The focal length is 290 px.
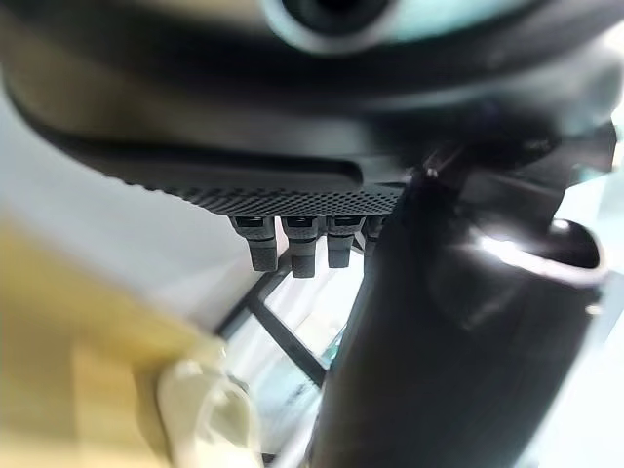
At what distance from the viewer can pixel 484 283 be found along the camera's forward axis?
5.2cm

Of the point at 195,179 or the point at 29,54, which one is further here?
the point at 195,179

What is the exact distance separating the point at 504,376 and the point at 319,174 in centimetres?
5.2

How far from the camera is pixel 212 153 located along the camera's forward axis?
5.6cm

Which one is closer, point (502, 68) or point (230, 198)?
point (502, 68)

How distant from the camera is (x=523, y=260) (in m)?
0.051

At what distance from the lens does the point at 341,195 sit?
0.077m

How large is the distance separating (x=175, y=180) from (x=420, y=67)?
0.168 feet

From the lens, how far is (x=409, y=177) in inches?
2.53

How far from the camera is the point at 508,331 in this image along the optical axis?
52 millimetres

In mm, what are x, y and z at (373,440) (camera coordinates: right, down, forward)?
(10, 42, 65)

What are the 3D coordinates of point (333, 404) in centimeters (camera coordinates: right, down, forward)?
(0.2, 3.9, 7.3)

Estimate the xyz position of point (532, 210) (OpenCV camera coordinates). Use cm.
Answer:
(3.8, -0.7, 5.4)

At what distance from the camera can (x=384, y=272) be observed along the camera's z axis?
6.2 centimetres

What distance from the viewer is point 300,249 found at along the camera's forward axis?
0.171 meters

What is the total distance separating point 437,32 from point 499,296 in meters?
0.042

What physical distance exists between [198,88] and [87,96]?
0.060 ft

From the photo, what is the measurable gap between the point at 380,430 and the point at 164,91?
2.98 inches

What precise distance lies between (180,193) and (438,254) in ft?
0.198

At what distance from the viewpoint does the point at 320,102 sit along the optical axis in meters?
0.048

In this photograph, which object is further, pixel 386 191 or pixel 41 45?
pixel 386 191
